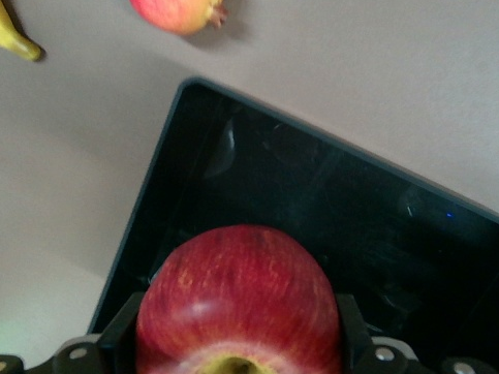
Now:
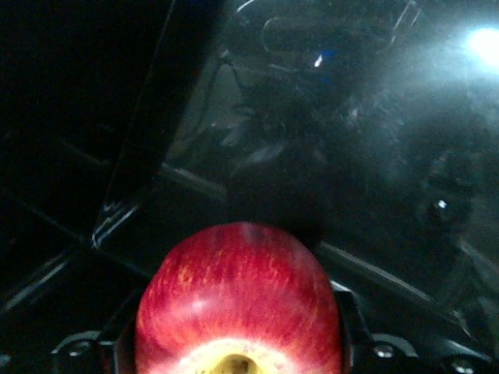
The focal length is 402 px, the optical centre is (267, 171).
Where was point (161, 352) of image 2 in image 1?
moved
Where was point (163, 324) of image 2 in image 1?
moved
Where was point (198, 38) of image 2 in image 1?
[200, 164]
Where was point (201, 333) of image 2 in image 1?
moved
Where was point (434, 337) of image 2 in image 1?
hidden
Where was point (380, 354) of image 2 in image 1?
on the gripper
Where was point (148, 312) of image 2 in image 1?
moved
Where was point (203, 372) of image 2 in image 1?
moved
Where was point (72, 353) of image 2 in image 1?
on the gripper
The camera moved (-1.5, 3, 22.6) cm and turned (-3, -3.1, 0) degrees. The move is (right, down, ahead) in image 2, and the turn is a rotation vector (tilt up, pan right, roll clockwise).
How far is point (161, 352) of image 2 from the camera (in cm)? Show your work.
In image 1: it moved, so can't triangulate
Depth by eye ≈ 11.9 cm
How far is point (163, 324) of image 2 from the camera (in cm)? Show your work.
In image 1: it moved, so can't triangulate
Depth by eye ≈ 11.9 cm
